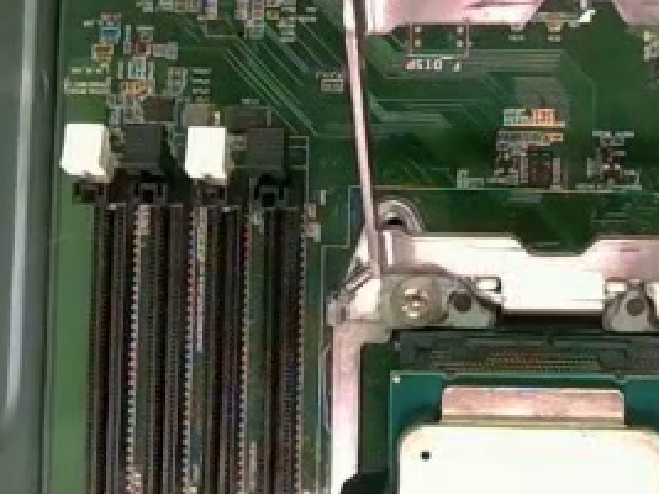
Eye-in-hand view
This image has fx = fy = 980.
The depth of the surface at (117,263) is 17.8 cm.
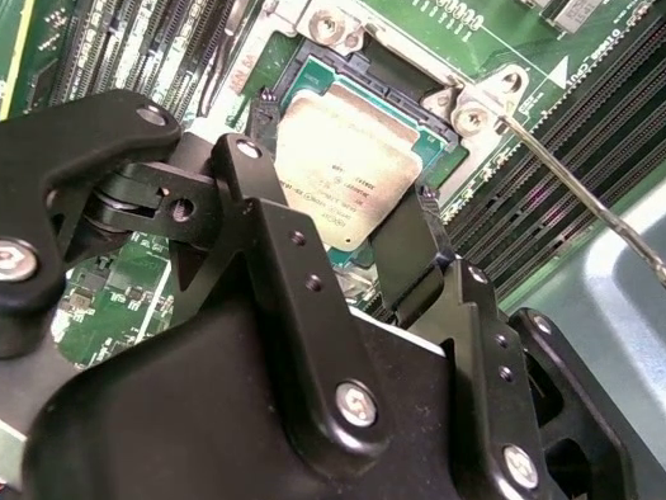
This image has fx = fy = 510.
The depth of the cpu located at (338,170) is 14.3 cm.
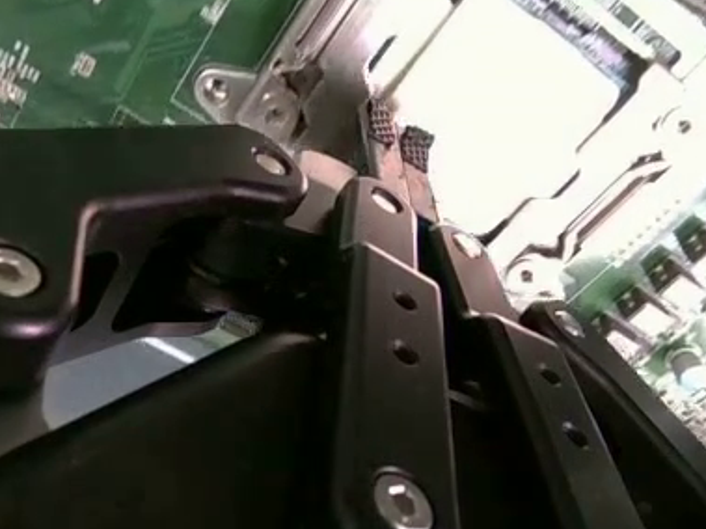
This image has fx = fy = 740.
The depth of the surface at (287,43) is 14.6 cm.
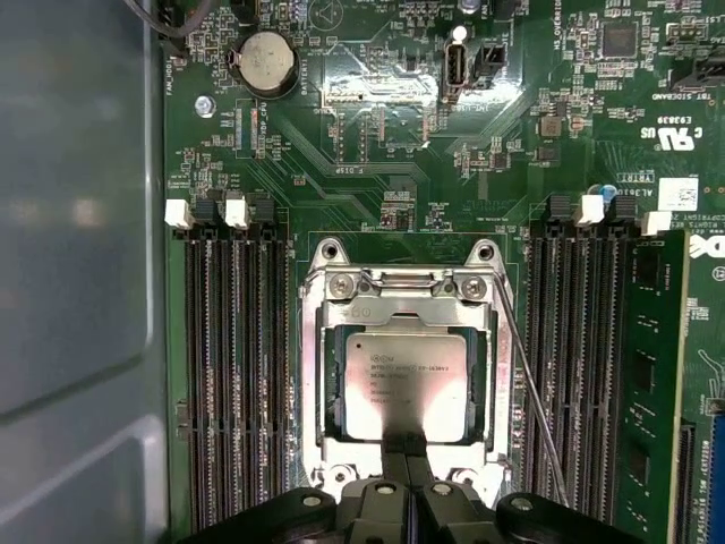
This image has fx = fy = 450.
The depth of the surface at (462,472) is 15.8 cm.
